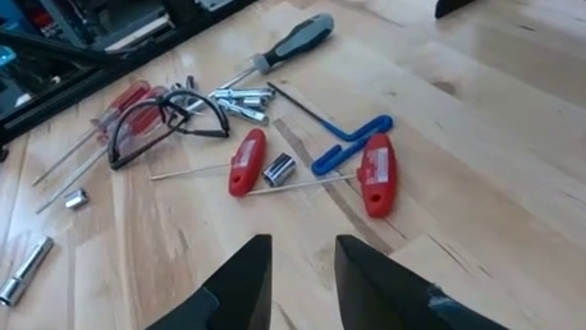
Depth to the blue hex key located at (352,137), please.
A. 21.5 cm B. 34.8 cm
B
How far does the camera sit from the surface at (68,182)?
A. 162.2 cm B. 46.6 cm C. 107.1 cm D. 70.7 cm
B
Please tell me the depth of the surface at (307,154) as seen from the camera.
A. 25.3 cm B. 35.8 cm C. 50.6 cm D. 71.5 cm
B
